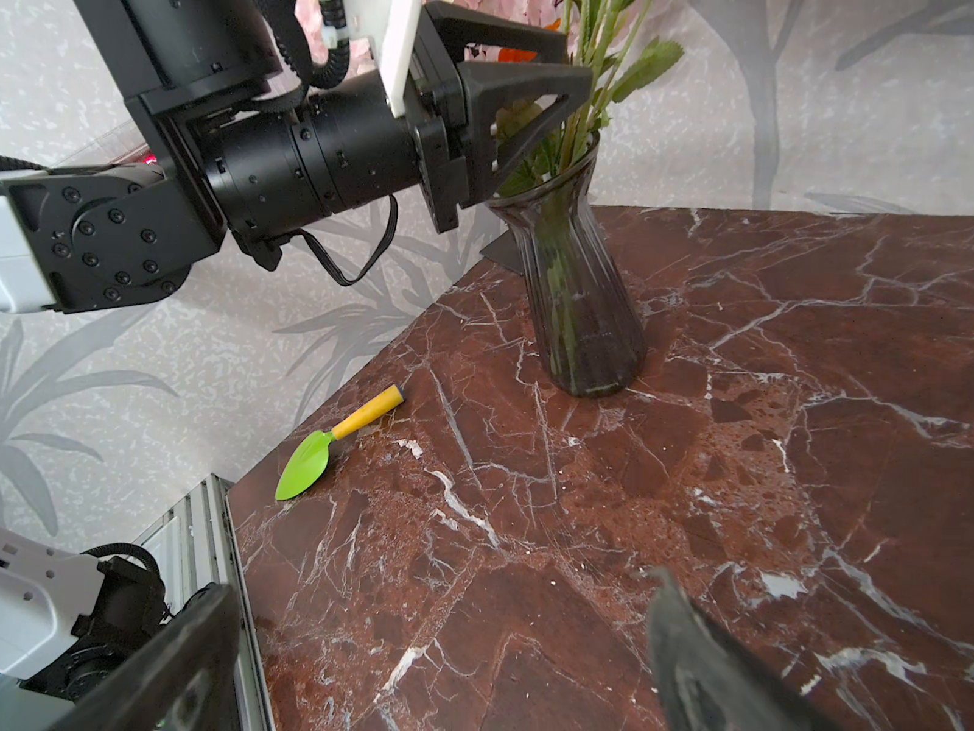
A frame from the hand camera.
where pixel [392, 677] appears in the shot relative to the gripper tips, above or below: below
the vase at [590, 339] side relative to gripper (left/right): right
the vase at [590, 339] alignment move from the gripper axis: right: 134 millimeters, down: 58 millimeters
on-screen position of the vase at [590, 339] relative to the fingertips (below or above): above
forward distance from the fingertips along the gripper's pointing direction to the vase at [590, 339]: 286 millimeters
